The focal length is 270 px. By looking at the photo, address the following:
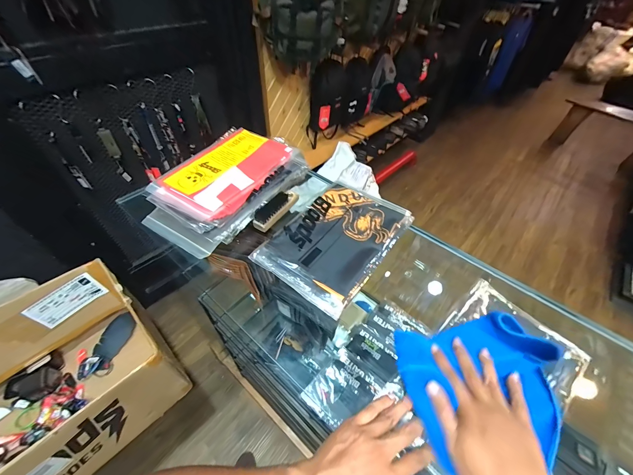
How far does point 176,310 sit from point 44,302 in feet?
2.457

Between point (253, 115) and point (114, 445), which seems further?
point (253, 115)

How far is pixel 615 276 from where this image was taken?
1.931m

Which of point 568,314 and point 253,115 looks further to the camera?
point 253,115

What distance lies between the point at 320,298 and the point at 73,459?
35.49 inches

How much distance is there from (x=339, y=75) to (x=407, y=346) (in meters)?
1.560

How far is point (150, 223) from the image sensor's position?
0.563m

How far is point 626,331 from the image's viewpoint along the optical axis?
67.42 inches

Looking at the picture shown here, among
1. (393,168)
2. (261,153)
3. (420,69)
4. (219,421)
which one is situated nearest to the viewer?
(261,153)

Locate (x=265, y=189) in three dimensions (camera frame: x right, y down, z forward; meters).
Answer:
(-0.110, -0.103, 0.575)

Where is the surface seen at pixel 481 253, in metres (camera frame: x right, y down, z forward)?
(1.249, 0.119, 2.028)

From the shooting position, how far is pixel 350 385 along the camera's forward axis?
2.059 ft

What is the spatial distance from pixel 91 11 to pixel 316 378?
119.6 centimetres

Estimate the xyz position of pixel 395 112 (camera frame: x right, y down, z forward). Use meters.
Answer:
(0.643, -1.015, 2.169)

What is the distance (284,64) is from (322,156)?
753 millimetres

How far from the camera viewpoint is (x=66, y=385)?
100.4cm

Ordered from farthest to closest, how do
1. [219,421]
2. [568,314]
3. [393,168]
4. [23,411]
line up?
[393,168], [219,421], [23,411], [568,314]

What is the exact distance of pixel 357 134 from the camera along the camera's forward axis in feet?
6.511

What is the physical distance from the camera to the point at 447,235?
7.014ft

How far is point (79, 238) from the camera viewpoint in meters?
1.116

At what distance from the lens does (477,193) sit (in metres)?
2.445

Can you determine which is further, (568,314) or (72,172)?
(72,172)

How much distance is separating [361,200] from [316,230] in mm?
135
